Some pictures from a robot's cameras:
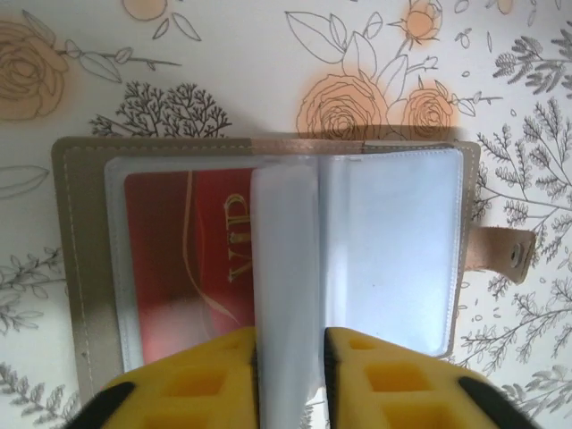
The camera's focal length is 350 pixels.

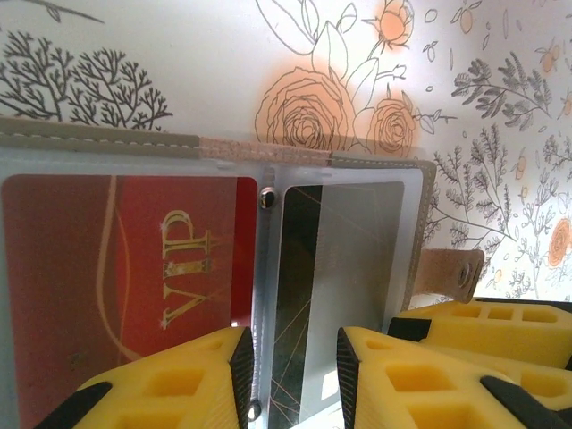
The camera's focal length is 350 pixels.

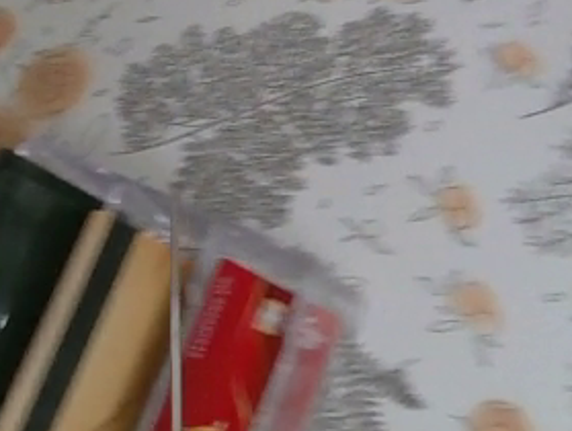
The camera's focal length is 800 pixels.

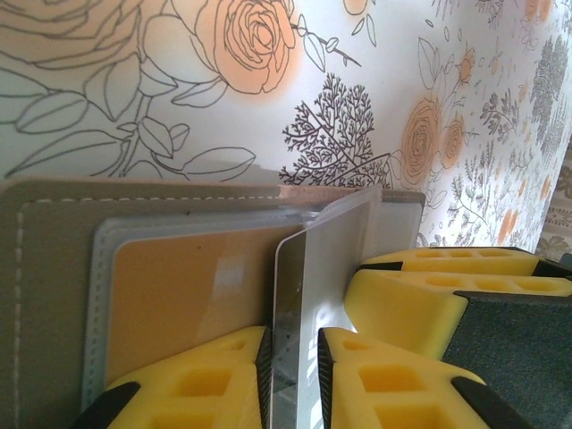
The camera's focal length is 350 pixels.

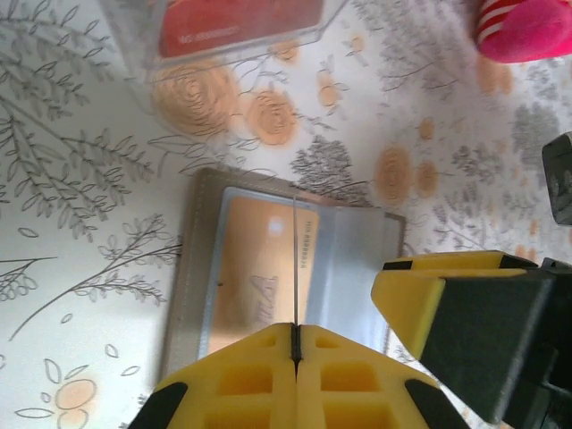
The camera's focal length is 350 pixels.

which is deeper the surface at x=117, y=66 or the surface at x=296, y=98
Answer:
The surface at x=296, y=98 lies farther out.
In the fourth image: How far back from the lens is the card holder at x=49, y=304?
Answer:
Around 55 millimeters.
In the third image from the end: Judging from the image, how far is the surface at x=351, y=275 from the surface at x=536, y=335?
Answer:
It's about 65 millimeters.
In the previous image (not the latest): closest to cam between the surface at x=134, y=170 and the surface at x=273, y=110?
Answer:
It's the surface at x=134, y=170.
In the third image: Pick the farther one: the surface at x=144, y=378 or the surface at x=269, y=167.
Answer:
The surface at x=269, y=167.
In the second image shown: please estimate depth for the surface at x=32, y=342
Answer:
Maybe 70 millimeters.
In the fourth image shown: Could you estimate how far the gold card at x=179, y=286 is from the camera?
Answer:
Maybe 71 millimeters.
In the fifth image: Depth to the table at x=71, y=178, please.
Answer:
125 millimeters or so.
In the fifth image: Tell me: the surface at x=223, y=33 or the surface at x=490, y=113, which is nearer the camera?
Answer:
The surface at x=223, y=33 is the nearer one.
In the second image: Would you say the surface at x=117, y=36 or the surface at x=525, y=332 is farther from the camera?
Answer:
The surface at x=525, y=332, by depth.
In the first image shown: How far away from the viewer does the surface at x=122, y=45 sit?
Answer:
Maybe 103 millimeters.
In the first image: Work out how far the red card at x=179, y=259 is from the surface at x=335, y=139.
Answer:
Best guess: 73 millimeters.
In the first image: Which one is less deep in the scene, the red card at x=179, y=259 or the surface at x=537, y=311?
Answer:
Looks like the red card at x=179, y=259.
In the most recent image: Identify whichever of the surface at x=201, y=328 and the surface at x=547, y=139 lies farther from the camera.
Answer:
It's the surface at x=547, y=139.
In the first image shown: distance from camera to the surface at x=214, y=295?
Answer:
The surface at x=214, y=295 sits about 115 millimeters away.
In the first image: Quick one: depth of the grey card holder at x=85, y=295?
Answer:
It's roughly 103 millimeters from the lens.
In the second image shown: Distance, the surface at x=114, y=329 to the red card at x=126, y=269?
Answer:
They're about 14 millimeters apart.
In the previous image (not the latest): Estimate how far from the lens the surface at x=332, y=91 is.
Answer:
Its depth is about 105 millimeters.
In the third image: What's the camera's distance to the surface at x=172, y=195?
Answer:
Depth: 307 millimeters.
